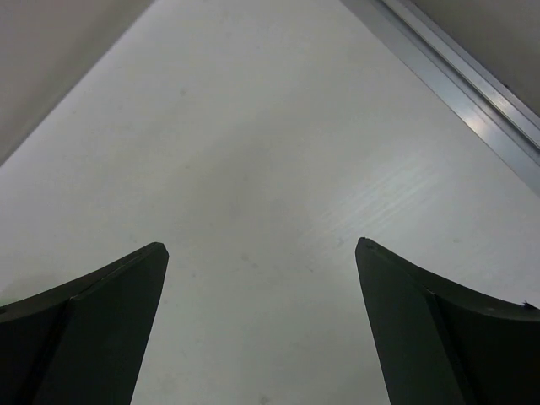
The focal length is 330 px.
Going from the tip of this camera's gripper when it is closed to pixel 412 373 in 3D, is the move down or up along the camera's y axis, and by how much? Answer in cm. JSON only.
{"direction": "down", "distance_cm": 2.7}

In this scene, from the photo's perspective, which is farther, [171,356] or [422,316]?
[171,356]

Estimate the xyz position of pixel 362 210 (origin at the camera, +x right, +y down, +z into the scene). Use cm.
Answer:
(8.1, 0.4, 29.5)

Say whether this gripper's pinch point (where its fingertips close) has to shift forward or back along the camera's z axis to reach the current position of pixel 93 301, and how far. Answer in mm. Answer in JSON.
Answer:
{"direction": "back", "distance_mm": 59}

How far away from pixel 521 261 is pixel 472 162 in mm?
84

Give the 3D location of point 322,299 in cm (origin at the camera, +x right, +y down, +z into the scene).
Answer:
(4.6, 8.4, 29.6)

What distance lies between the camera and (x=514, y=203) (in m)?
0.254

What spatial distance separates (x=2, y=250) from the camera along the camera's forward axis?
467 millimetres

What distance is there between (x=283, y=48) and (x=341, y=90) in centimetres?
8.3

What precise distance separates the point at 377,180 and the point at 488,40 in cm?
14.8

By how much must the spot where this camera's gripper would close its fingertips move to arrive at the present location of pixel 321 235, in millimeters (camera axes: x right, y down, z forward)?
(50, 9, 156)

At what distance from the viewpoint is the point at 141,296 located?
0.399 feet

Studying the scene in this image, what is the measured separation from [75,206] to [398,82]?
0.406 metres

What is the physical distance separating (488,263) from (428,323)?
0.720 ft

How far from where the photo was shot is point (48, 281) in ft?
1.393

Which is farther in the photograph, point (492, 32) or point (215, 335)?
point (215, 335)

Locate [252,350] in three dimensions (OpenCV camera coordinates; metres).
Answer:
(-0.018, 0.137, 0.313)

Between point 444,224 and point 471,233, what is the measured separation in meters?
0.021

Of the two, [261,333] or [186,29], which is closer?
[261,333]

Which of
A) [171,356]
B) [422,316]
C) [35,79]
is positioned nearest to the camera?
[422,316]

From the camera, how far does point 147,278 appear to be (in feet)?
0.417

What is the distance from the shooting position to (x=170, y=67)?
15.81 inches

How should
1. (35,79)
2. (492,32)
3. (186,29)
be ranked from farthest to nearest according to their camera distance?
(35,79) → (186,29) → (492,32)

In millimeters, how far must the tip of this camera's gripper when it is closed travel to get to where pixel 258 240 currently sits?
179

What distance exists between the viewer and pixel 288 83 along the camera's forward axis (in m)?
0.340

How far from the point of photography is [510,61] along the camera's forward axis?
0.268 meters

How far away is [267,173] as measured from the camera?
1.095 ft
